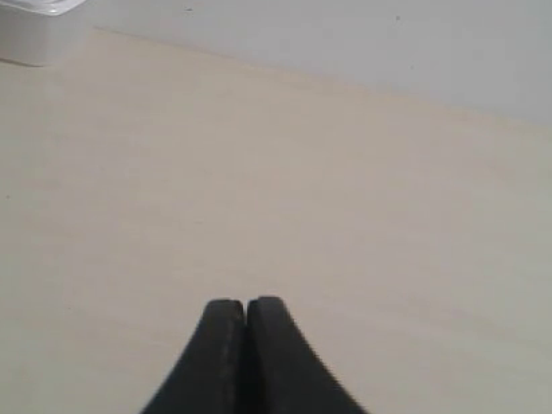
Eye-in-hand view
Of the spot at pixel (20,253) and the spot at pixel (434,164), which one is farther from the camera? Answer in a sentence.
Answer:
Of the spot at pixel (434,164) and the spot at pixel (20,253), the more distant from the viewpoint is the spot at pixel (434,164).
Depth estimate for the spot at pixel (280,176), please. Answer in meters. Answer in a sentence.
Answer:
The distance from the camera to the spot at pixel (280,176) is 0.524 m.
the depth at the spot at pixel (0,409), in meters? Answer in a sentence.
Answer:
In camera coordinates, the spot at pixel (0,409) has a depth of 0.308 m.
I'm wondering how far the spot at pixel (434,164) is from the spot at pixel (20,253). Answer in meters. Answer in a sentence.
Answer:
The distance from the spot at pixel (20,253) to the spot at pixel (434,164) is 0.361 m.
